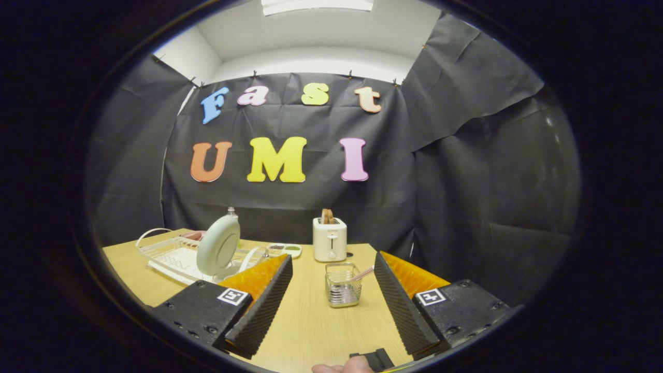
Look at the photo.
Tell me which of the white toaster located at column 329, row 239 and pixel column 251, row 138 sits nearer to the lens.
the white toaster located at column 329, row 239

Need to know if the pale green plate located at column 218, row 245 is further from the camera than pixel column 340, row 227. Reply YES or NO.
NO

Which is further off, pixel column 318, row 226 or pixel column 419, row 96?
pixel column 419, row 96

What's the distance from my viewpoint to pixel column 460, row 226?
about 576 millimetres

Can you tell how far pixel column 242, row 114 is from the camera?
about 872 millimetres

